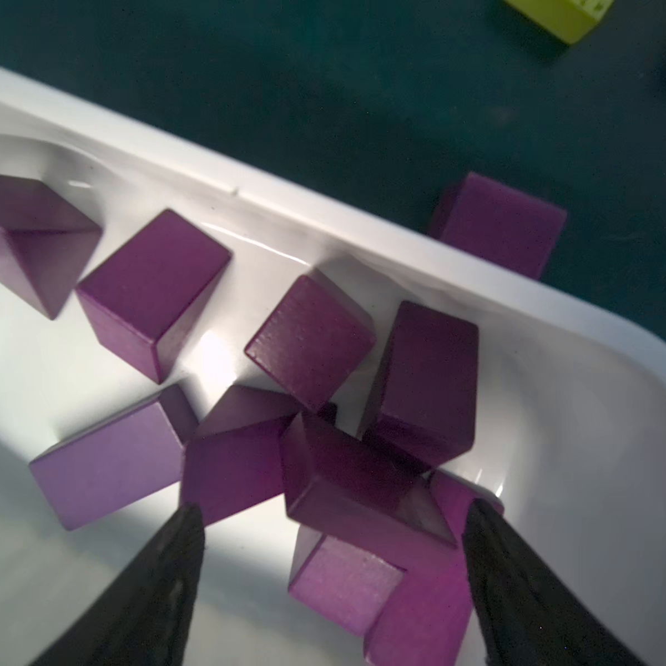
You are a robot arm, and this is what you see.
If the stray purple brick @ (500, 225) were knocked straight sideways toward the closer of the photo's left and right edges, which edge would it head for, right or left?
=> right
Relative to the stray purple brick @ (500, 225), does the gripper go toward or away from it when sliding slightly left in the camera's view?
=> away from
